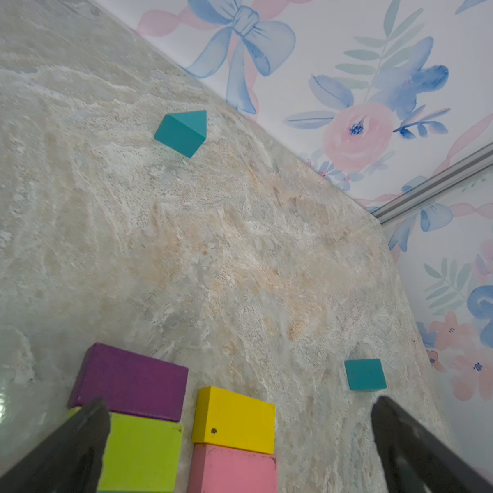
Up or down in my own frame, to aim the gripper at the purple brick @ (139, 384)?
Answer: Down.
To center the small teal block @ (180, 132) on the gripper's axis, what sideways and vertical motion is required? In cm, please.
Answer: 5.8cm to the left / 6.4cm up.
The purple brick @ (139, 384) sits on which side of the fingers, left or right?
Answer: Left.
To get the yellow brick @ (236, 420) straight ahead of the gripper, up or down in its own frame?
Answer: Down.
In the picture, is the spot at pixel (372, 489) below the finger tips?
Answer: Yes.
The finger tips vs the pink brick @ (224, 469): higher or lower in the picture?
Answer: Higher.
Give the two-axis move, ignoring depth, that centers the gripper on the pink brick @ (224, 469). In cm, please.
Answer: 1.0cm to the left / 9.8cm down.
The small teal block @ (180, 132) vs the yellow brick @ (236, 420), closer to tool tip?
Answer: The yellow brick.
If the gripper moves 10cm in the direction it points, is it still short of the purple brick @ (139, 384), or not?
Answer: No.
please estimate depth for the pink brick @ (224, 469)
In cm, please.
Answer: 16.7cm.
